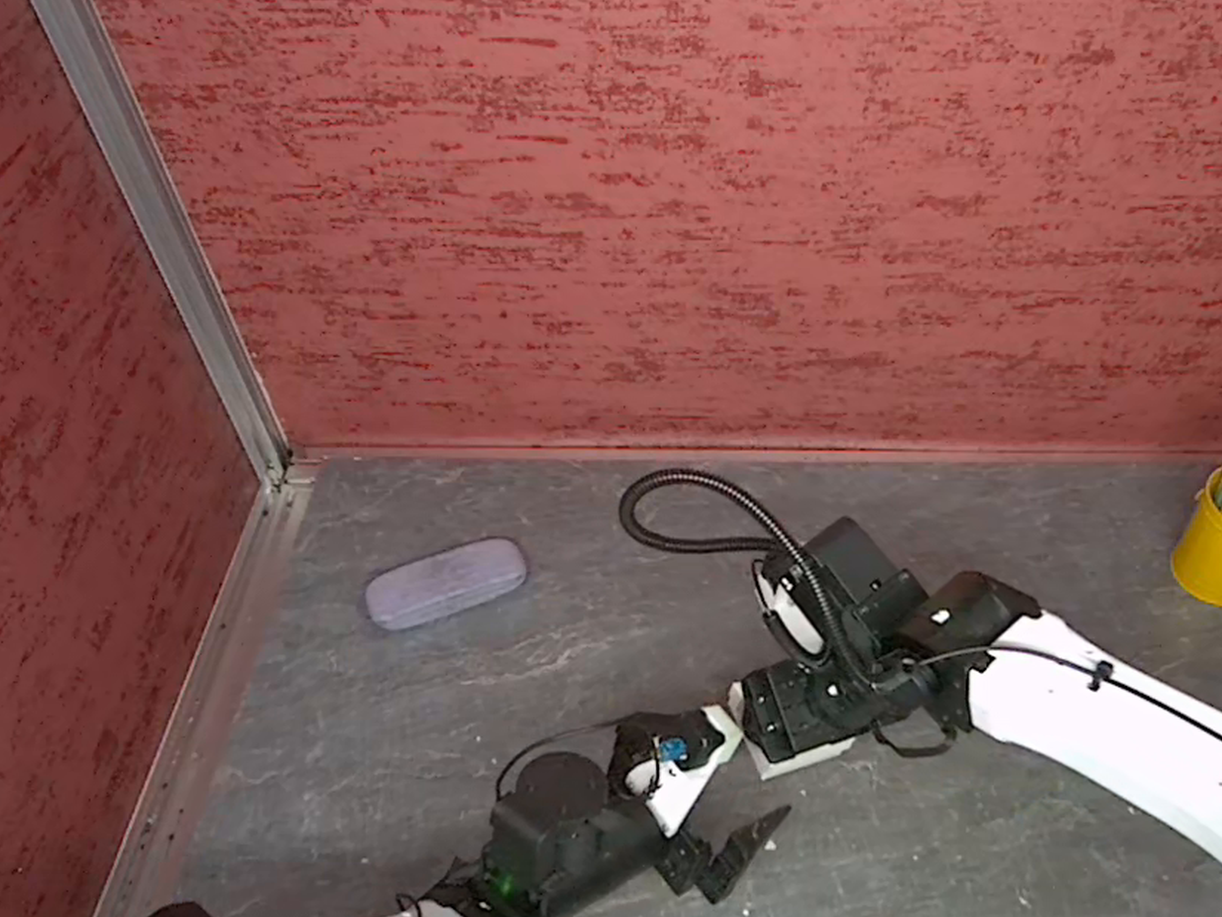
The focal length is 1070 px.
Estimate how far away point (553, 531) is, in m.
1.167
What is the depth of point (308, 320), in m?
1.123
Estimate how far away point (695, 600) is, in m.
1.112
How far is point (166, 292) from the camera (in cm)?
105.9
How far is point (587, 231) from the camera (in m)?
1.038
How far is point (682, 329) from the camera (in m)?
1.122
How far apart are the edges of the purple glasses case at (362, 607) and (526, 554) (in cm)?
17.1
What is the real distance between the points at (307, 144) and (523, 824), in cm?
67.5
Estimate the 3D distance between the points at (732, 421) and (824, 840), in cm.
50.5
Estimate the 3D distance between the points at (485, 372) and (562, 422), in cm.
10.8
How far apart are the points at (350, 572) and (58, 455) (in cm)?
30.3
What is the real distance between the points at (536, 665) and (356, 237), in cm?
45.3
